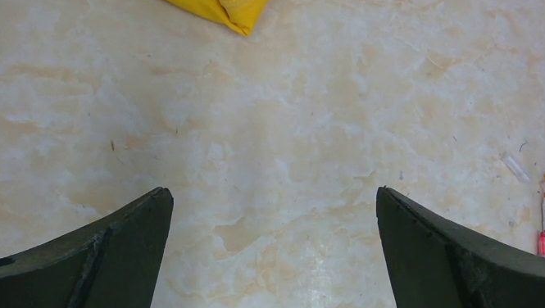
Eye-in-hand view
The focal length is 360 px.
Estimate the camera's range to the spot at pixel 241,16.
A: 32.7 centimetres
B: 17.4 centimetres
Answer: A
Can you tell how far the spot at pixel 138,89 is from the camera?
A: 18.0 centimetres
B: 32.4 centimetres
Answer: B
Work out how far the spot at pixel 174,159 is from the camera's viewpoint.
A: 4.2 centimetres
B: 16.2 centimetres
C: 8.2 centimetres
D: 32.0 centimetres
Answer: D
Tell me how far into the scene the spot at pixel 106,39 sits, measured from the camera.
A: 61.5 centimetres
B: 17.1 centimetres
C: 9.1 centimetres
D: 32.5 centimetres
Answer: D
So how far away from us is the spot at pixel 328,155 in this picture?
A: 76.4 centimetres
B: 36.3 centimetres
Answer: B
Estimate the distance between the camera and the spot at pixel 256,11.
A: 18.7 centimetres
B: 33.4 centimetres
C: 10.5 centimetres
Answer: B
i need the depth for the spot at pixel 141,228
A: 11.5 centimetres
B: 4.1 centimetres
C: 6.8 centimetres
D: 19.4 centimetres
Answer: A
